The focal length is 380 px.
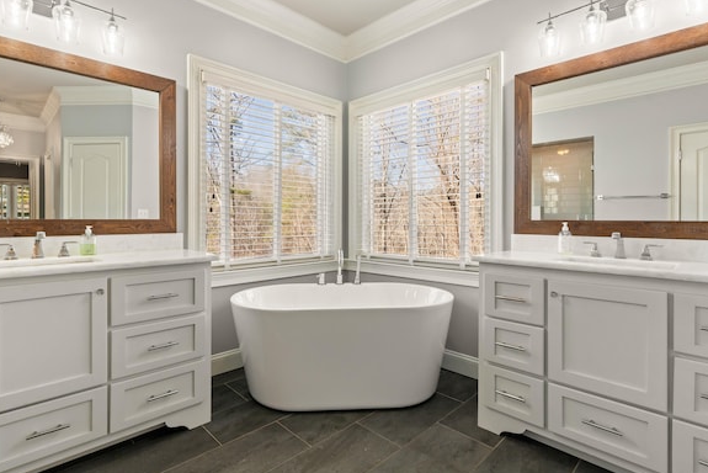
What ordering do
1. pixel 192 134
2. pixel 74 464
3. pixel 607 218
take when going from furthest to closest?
pixel 192 134 → pixel 607 218 → pixel 74 464

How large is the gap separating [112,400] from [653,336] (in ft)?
7.59

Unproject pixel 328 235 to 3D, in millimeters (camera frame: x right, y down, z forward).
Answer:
(-236, -8, 3430)

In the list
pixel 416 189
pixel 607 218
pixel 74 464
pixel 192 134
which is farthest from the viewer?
pixel 416 189

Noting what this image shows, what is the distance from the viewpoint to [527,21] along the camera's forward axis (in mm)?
2392

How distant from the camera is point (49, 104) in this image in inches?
78.1

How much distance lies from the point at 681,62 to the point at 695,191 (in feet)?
2.10

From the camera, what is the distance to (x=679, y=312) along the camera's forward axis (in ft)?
4.90

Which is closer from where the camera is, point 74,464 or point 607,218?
point 74,464

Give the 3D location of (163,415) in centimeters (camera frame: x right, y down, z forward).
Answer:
(-96, 90, 189)

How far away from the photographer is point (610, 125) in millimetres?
2117

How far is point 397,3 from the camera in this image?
2.85 metres

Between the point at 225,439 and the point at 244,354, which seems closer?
the point at 225,439

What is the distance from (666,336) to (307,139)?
2.66 m

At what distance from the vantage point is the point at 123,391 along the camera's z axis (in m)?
1.76

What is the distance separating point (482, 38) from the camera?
2608 mm

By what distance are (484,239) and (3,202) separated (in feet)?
9.14

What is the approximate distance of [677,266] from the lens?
1701 millimetres

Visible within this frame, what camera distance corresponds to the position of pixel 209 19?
2585 millimetres

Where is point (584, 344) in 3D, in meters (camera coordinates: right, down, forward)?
(1.01, 0.47, 1.72)

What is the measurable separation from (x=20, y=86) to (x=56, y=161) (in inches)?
15.8

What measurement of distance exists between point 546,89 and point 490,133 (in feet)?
1.32

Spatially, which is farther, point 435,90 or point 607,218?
point 435,90
